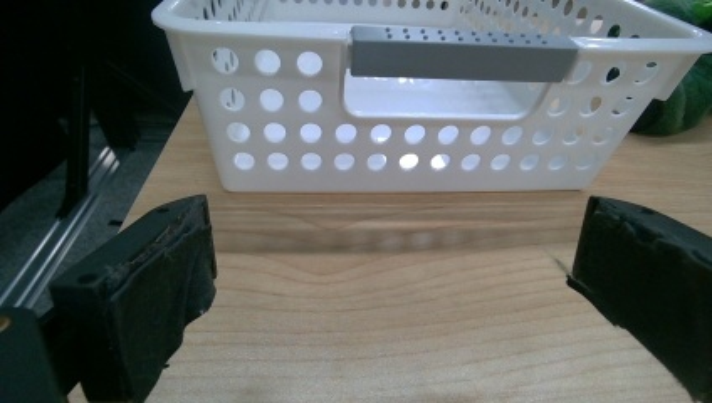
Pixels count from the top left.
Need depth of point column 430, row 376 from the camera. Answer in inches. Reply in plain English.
The distance from the camera to point column 430, row 376 is 4.7 in.
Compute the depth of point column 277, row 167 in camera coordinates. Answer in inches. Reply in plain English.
The distance from the camera to point column 277, row 167 is 6.6 in.
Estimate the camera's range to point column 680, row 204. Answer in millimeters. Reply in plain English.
The range from the camera to point column 680, row 204 is 196 mm.
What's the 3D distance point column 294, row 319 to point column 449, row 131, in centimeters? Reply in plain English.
Straight-line distance, point column 294, row 319 to point column 449, row 131: 10.3 cm.
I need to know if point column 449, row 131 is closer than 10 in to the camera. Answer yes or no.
yes
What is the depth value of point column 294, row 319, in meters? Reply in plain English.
The estimated depth of point column 294, row 319 from the camera is 0.132 m.
